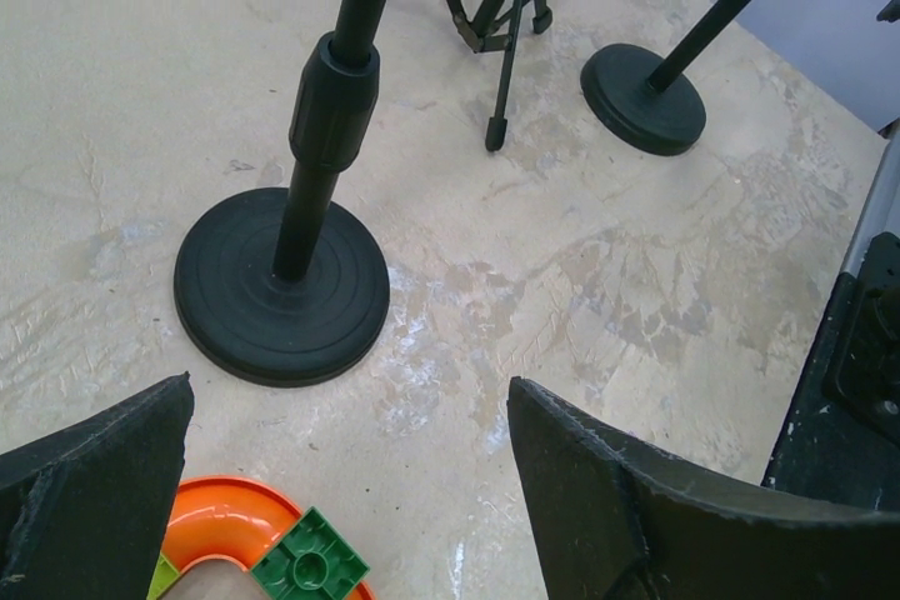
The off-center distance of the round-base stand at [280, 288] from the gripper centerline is 1.6 inches left.
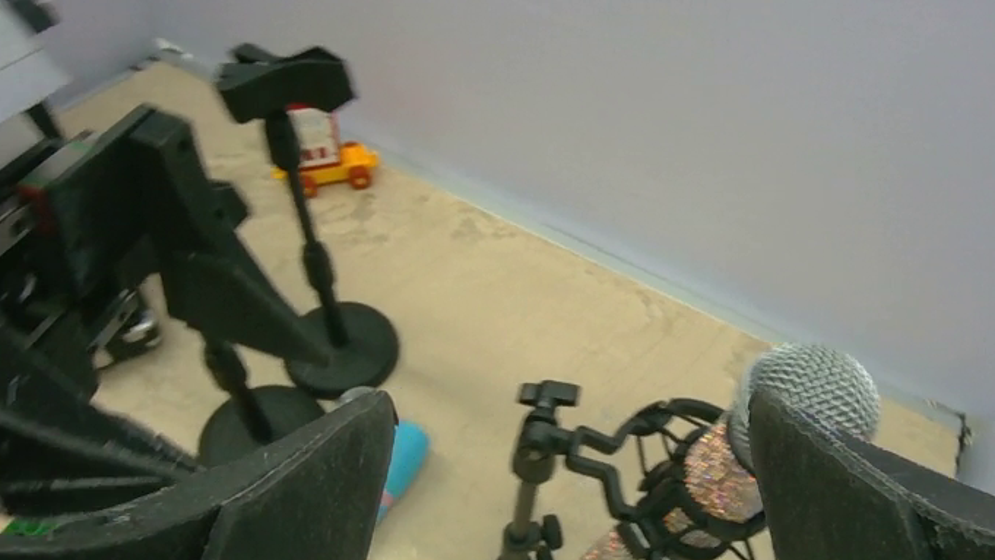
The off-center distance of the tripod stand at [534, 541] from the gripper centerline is 0.9 inches left.
